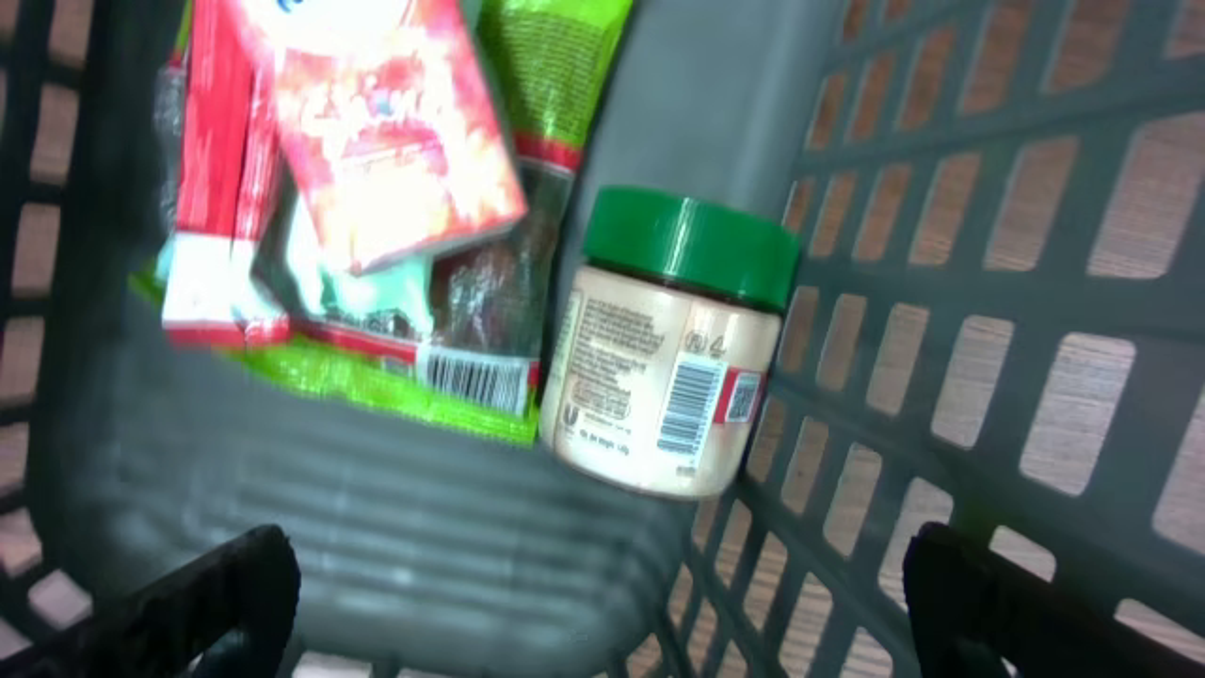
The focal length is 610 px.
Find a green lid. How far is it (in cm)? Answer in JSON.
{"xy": [671, 236], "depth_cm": 16.3}
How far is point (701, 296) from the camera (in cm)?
16.5
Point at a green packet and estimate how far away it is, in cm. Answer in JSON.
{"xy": [315, 370], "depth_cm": 20.2}
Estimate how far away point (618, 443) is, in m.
0.170
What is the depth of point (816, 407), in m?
0.173
